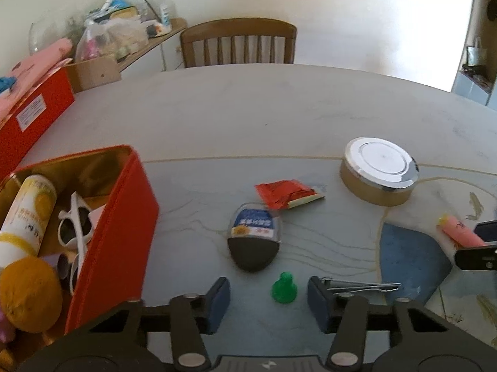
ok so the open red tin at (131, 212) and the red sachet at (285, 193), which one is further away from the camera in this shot The red sachet is more distant.
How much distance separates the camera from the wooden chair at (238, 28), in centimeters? About 80.5 centimeters from the camera.
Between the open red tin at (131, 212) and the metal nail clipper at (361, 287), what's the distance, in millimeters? Straight line: 167 millimeters.
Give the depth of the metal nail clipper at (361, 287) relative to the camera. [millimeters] I'd say 168 millimeters.
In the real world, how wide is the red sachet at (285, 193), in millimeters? Around 23 millimeters across.
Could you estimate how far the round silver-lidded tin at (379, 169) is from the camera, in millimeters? The round silver-lidded tin at (379, 169) sits about 213 millimeters away.
